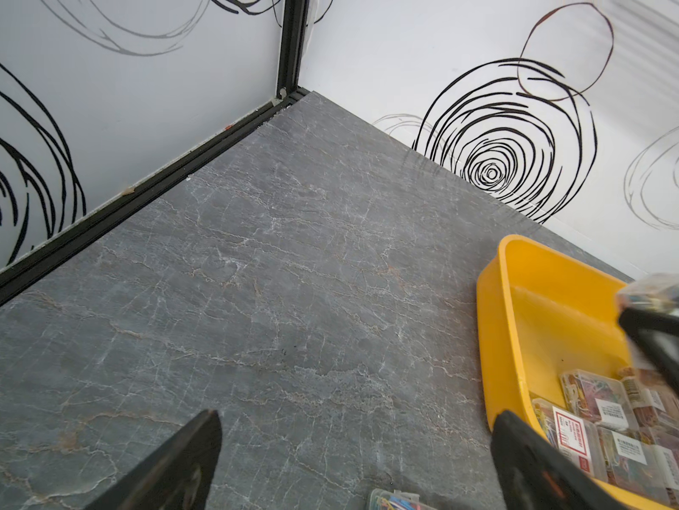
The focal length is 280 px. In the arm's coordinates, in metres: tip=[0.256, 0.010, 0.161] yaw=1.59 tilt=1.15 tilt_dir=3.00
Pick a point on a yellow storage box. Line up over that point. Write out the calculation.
Yellow storage box: pixel (539, 318)
Spot straight below the gripper: (285, 460)
Error right in the picture ~ 0.317 m
Error up in the picture ~ 0.157 m
Picture right, in the arm's axes = (cos(yaw), sin(yaw)) = (cos(1.59), sin(1.59)) = (-0.019, 1.000)
Picture up, in the arm's axes = (-sin(yaw), cos(yaw)) = (-1.000, -0.019)
Move = error right * picture right + error up * picture up = 0.317 * (-0.019, 1.000) + 0.157 * (-1.000, -0.019) = (-0.163, 0.314) m
Goal = tip + move = (0.256, 0.010) + (-0.163, 0.314) = (0.093, 0.324) m
Distance to move = sqrt((-0.163)**2 + 0.314**2) = 0.354 m
Lined up before moving (within 0.02 m)? 0.354 >= 0.02, so no
